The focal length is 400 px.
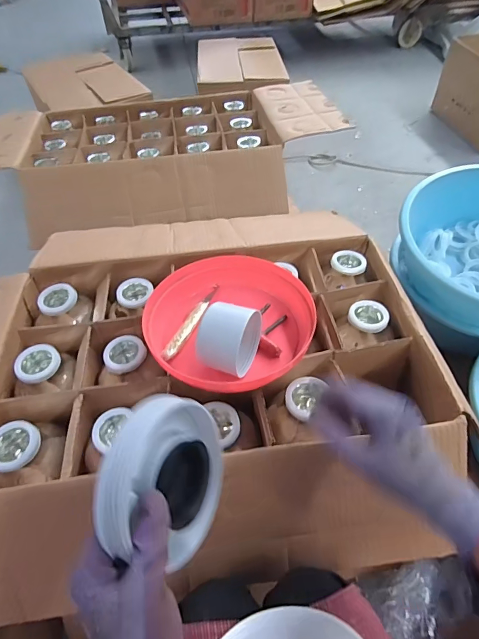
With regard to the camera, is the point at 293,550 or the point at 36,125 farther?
the point at 36,125

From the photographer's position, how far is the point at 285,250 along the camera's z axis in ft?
2.326

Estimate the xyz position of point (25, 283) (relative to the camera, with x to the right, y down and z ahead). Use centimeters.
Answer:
(-34.4, -5.9, 64.7)

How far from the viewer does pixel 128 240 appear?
736 mm

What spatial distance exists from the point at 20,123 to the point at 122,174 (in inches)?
17.89

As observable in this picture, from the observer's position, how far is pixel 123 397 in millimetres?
561

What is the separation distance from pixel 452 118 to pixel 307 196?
3.152 feet

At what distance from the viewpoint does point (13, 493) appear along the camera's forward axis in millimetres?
462

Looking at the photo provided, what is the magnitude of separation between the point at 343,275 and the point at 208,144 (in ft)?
1.648

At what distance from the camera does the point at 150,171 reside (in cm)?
86.9

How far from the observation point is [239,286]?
612 mm

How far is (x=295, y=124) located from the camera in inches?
37.43

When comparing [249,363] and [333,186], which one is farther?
[333,186]

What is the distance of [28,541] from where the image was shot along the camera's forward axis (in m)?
0.478

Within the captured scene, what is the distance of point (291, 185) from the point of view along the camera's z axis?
176.9 centimetres

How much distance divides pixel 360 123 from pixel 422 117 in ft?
1.060

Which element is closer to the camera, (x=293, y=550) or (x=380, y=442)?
(x=380, y=442)

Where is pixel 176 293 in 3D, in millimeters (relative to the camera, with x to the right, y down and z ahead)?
(-90, -37, 581)

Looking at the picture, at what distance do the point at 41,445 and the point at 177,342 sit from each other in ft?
0.688

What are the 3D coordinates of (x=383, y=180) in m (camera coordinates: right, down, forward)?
(0.618, -0.596, 1.729)

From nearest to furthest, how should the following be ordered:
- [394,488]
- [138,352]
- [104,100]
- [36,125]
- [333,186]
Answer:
[394,488], [138,352], [36,125], [104,100], [333,186]

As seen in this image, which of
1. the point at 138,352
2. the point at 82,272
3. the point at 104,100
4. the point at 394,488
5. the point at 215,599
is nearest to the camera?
the point at 394,488

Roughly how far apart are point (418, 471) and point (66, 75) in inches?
83.49
